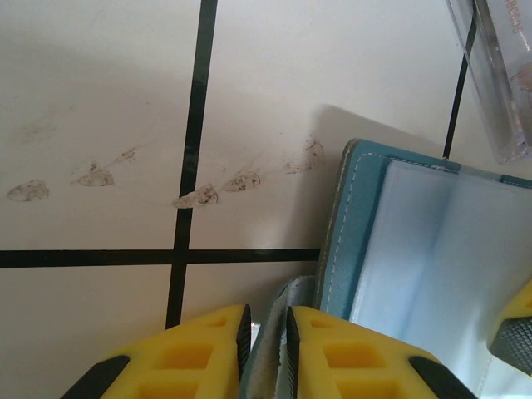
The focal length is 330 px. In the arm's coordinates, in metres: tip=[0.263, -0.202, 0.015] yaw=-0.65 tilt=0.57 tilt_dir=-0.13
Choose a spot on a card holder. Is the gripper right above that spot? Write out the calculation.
Card holder: pixel (432, 250)
Where the gripper would land: (268, 320)
Offset right in the image ~ 0.062 m
Offset up in the image ~ 0.012 m
Image right, in the arm's axes = (cos(yaw), sin(yaw)) = (cos(-0.65), sin(-0.65)) = (0.796, -0.605)
Image up, in the arm's axes = (-sin(yaw), cos(yaw)) = (0.605, 0.796)
Move = offset right * image right + offset up * image up = 0.062 * (0.796, -0.605) + 0.012 * (0.605, 0.796) = (0.057, -0.028) m
New position = tip + move = (0.263, -0.202) + (0.057, -0.028) = (0.320, -0.230) m
Length of the move = sqrt(0.057**2 + (-0.028)**2) = 0.064 m
Lined up (within 0.02 m)? 0.064 >= 0.02, so no
